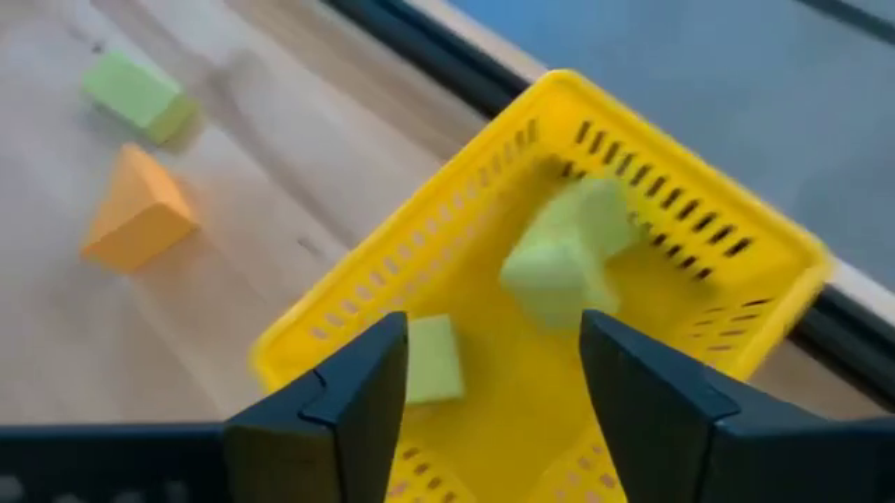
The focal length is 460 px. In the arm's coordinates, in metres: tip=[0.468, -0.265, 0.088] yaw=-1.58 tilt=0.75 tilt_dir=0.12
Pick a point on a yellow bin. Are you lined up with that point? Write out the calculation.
Yellow bin: at (657, 210)
Where the gripper would land if lowered vertically: (508, 376)
Offset right in the picture ≈ 0.062 m
Offset up in the picture ≈ 0.060 m
Picture right, in the arm's axes = (cos(yaw), sin(yaw)) = (cos(-1.58), sin(-1.58)) = (-0.009, -1.000)
Picture up, in the arm's axes = (-sin(yaw), cos(yaw)) = (1.000, -0.009)
Move = offset right · picture right + offset up · picture up = 0.062 · (-0.009, -1.000) + 0.060 · (1.000, -0.009) = (0.059, -0.063) m
Target = tip + move = (0.468, -0.265) + (0.059, -0.063) = (0.527, -0.328) m
Distance to move = √(0.059² + (-0.063)²) = 0.086 m
Lined up (within 0.02 m)? 0.086 ≥ 0.02, so no
